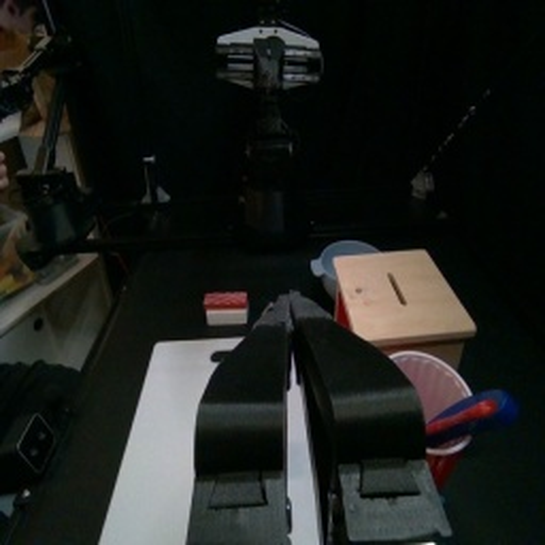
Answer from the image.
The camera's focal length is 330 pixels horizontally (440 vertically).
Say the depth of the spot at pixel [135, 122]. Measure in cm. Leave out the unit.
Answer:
84.1
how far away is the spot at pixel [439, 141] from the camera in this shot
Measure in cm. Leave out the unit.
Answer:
85.7
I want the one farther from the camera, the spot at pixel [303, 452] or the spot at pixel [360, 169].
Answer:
spot at pixel [360, 169]
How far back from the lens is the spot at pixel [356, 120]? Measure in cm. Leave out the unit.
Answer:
87.3
